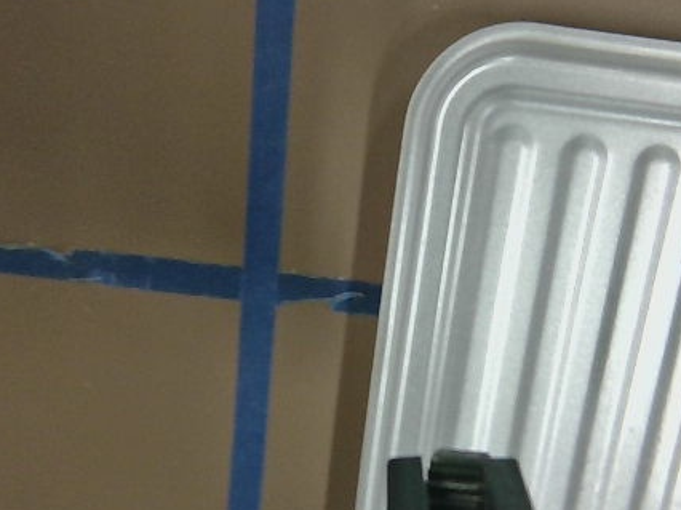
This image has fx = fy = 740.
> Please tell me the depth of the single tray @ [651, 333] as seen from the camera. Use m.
0.207
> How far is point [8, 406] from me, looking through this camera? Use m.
0.226
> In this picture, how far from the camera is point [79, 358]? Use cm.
22.1
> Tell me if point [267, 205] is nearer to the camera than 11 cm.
No.
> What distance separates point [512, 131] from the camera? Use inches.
7.7
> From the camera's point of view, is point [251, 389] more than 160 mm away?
Yes.
